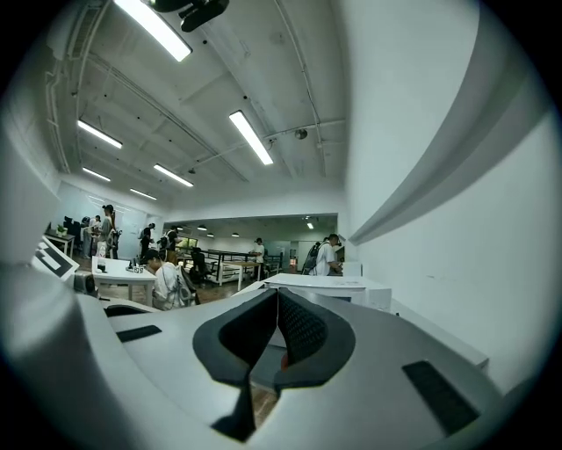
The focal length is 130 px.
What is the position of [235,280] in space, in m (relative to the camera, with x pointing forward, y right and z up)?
(4.050, -1.465, -1.928)

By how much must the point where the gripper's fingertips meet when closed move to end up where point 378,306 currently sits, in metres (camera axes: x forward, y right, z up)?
(0.198, 0.299, -0.198)

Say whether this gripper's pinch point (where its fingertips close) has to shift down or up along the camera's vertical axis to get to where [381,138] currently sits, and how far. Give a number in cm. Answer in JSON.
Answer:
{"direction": "up", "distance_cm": 61.8}

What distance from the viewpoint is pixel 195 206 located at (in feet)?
15.10

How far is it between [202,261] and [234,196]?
2.12 meters

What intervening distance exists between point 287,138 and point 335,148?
91.2 cm

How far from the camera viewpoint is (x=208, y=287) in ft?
9.78

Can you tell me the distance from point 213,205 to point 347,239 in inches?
162.36

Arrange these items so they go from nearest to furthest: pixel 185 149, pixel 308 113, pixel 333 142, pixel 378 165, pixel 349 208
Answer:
1. pixel 378 165
2. pixel 308 113
3. pixel 333 142
4. pixel 349 208
5. pixel 185 149

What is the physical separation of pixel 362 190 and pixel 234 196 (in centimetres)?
356.1

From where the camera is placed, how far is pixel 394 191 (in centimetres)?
62.8

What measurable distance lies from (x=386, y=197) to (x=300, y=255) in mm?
4409

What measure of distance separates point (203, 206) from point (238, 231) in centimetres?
172.4

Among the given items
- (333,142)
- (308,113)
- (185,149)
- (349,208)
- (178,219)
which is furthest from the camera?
(178,219)

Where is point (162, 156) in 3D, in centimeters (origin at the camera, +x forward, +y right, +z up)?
(295.5, -351.4, 198.6)

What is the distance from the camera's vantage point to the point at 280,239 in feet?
16.52

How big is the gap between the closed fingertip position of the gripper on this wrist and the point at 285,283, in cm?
34.3

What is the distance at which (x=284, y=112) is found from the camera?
1.77 meters

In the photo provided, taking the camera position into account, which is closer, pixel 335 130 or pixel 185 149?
pixel 335 130

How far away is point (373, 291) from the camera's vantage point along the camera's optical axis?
0.32 metres

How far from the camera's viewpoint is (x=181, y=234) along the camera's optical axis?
5451 mm

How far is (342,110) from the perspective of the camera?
1472 millimetres

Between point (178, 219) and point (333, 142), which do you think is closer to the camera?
point (333, 142)

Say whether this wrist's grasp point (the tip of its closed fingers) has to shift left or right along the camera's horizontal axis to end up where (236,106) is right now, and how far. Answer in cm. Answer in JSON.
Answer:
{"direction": "left", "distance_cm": 72.1}

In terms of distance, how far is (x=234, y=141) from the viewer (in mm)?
2523

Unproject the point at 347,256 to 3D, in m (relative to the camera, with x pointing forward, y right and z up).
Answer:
(2.614, 1.430, -0.724)
